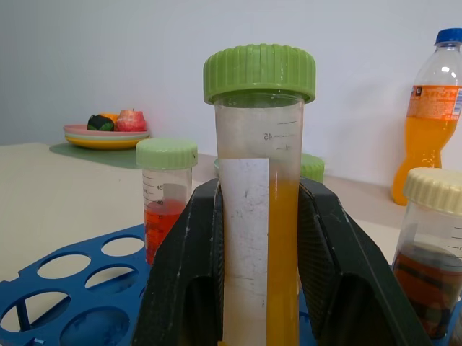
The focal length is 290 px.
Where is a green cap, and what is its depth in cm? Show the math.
Pixel: (156, 153)
Opposite edges: (136, 153), (197, 153)
Size in the image = 197 - 136 = 61 px
Real size ≈ 3.3 cm
Distance = focal length * real size / size in the image = 290 * 3.3 / 61 = 15.7 cm
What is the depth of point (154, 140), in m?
0.167
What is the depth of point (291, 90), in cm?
7.5
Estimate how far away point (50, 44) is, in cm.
84.0
